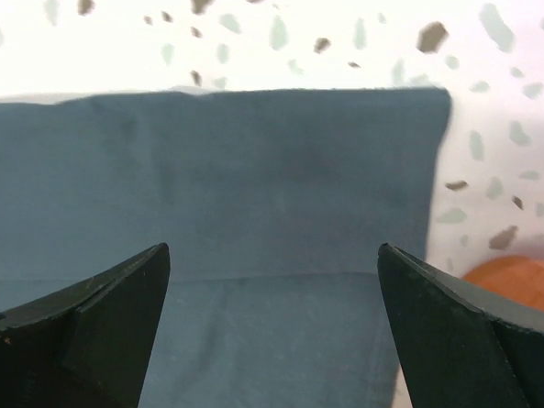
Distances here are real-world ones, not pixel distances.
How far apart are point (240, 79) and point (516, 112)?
6.97 inches

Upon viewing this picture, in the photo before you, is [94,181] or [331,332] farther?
[331,332]

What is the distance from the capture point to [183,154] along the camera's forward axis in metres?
0.241

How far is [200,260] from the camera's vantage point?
10.24 inches

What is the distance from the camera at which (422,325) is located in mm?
103

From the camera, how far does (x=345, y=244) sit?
254 mm

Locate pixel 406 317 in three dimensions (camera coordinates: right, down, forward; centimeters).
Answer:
(4.4, 3.7, 11.5)

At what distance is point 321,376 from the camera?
11.14 inches

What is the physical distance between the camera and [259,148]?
0.238 m

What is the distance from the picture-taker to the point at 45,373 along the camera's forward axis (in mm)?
69

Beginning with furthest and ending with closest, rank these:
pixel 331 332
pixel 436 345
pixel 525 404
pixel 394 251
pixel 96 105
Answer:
pixel 331 332
pixel 96 105
pixel 394 251
pixel 436 345
pixel 525 404

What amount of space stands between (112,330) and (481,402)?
0.298 ft

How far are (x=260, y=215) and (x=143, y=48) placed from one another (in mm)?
130

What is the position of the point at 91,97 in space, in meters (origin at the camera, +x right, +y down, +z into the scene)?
(-0.116, -0.068, 0.233)

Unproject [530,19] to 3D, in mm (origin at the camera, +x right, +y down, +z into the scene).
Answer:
(155, -111, 214)

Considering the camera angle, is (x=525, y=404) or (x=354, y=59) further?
(x=354, y=59)

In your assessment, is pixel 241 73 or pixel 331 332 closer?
pixel 241 73

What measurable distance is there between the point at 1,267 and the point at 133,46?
189 millimetres

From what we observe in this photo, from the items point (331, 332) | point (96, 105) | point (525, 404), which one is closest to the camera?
point (525, 404)

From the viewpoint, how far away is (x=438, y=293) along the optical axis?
92mm

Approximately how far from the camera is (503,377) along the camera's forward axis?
0.217 feet

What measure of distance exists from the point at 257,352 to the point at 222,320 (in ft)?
0.126

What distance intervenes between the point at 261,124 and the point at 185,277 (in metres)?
0.123
